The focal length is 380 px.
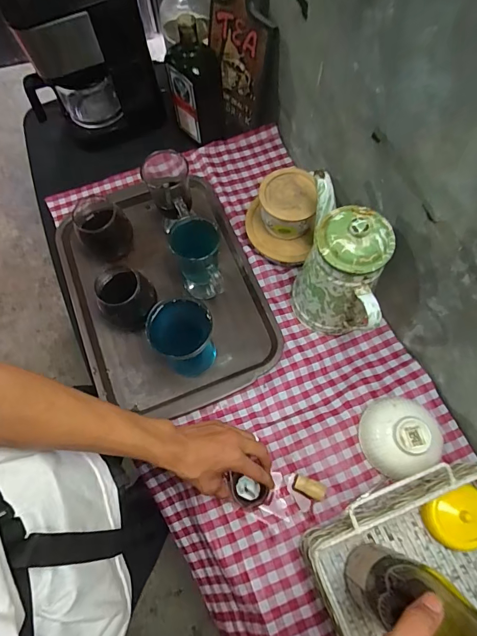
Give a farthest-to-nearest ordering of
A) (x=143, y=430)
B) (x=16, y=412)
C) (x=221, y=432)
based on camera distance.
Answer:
(x=221, y=432) → (x=143, y=430) → (x=16, y=412)

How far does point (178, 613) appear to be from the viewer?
1097 millimetres

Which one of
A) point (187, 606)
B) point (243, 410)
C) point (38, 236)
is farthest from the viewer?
point (38, 236)

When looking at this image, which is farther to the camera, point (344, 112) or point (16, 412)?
point (344, 112)

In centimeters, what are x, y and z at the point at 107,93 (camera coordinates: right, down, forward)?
(-26.4, -45.3, 77.3)

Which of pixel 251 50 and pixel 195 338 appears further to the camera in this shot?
pixel 251 50

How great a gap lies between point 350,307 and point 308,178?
0.222 m

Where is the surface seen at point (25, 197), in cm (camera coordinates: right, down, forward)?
(-84.9, -47.9, 152.8)

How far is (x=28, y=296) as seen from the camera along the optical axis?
142.9 cm

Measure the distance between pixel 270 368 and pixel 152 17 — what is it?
6.548 ft

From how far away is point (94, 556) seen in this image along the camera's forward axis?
36.9 cm

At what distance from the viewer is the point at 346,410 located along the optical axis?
565 mm

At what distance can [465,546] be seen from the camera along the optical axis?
47.9 cm

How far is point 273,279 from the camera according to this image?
0.669 m

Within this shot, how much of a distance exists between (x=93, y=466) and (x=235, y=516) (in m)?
0.211

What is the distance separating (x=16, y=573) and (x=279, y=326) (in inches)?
17.98

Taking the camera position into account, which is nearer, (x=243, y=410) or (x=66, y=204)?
(x=243, y=410)

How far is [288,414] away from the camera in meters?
0.585

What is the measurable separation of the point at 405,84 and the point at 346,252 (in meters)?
0.188

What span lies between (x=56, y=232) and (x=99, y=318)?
7.69 inches

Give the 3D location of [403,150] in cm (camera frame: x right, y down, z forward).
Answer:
(19.8, -20.1, 46.1)

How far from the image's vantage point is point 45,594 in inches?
12.97

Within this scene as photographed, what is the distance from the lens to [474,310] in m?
0.440
